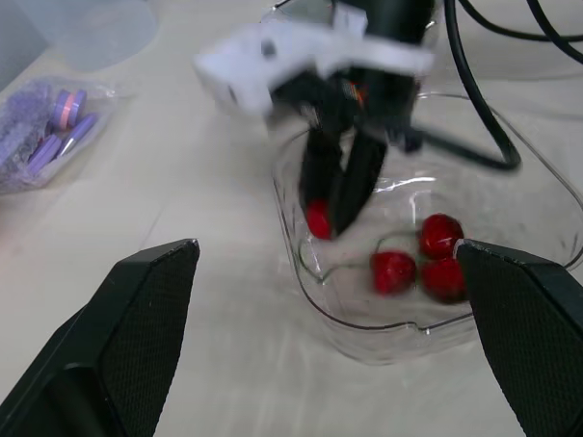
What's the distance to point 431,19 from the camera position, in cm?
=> 17.3 centimetres
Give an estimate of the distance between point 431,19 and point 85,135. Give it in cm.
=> 42.5 centimetres
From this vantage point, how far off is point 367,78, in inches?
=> 6.5 inches
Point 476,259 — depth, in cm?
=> 9.1 centimetres
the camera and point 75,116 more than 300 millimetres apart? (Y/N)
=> Y
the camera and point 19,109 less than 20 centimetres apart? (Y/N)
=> N
